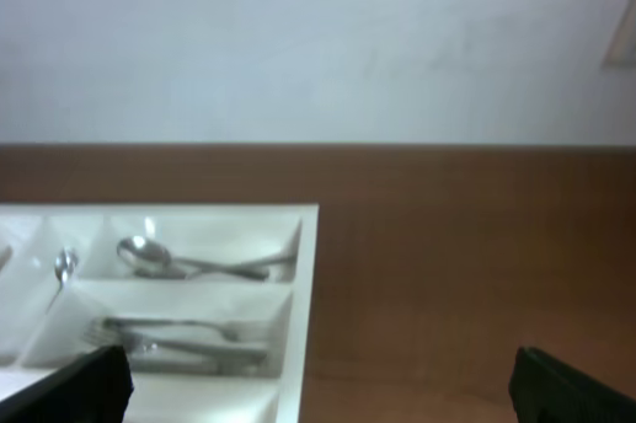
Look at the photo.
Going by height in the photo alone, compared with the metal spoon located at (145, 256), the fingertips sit lower.
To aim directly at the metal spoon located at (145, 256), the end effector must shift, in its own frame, down.
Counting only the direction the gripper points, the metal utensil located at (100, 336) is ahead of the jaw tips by 257mm.
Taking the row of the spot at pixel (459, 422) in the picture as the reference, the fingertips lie above it.
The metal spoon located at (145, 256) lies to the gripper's left.
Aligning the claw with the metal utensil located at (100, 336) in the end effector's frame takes 230mm to the left and 215mm down.
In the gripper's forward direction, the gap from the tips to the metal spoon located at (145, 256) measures 346mm.
